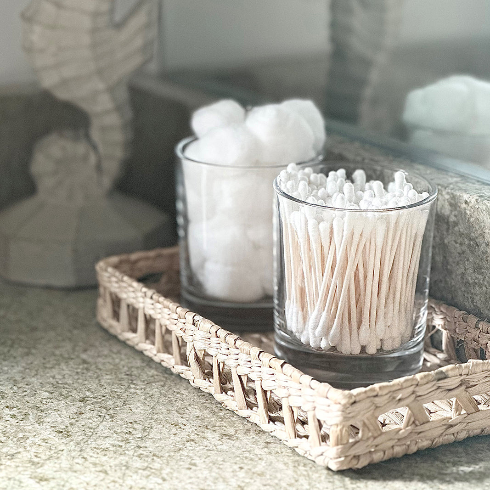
Let me know the length of the pile of cotton balls near x=240, y=189. I need it in mm.
My estimate is 113 mm.
Does the clear glass jar near x=352, y=283 measure wider than 100 mm across? (Y/N)
N
what's the real distance the clear glass jar near x=352, y=283 to the pile of cotton balls near x=240, y=189
I need it in mm.
Somewhere around 101 mm.
What's the camera depth reading for the pile of cotton balls near x=240, y=189 in mm?
It's 625 mm away.
Can you estimate how long the clear glass jar near x=352, y=283 is in mm?
I'd put the clear glass jar near x=352, y=283 at 113 mm.
The clear glass jar near x=352, y=283 — depth in mm?
It's roughly 557 mm from the lens.
